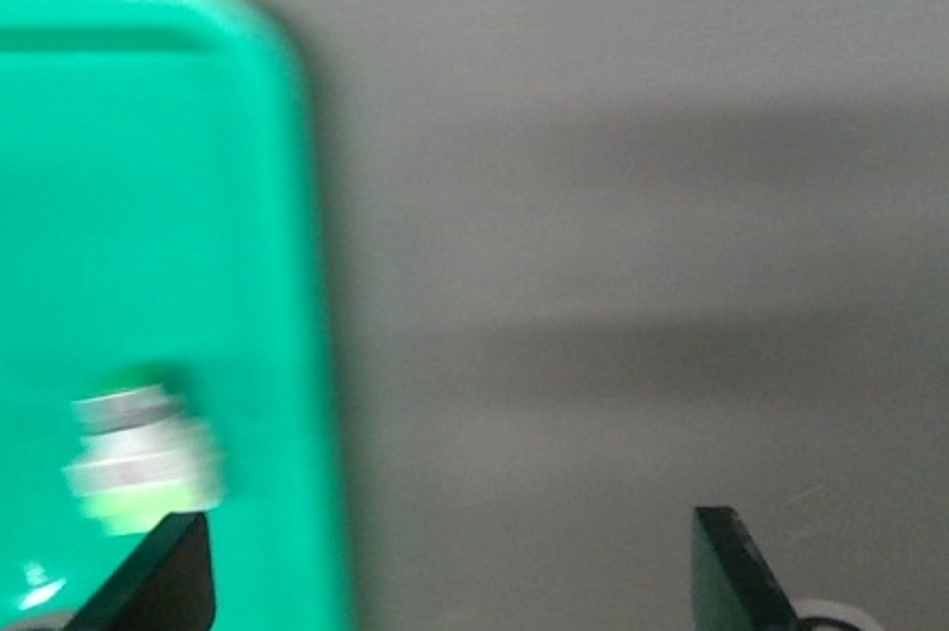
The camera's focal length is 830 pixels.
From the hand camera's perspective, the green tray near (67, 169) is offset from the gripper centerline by 80mm up.
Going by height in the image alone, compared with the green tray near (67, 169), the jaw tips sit lower.
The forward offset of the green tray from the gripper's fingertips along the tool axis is 160mm.
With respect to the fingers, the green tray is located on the left.
